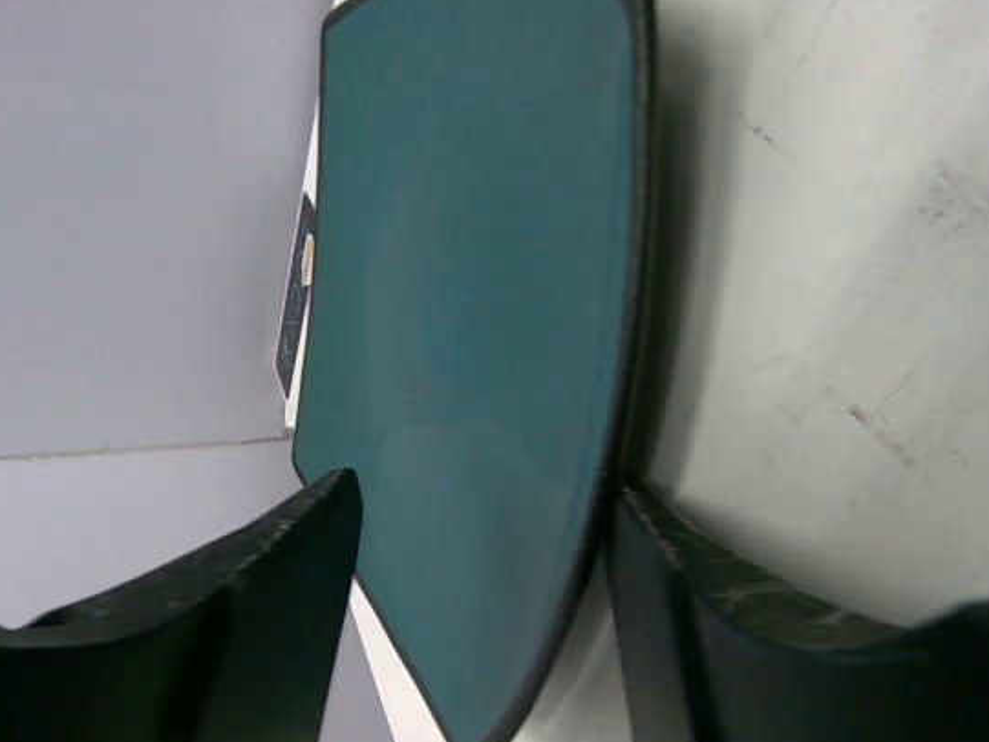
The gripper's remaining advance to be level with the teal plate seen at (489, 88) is 6.7 centimeters.
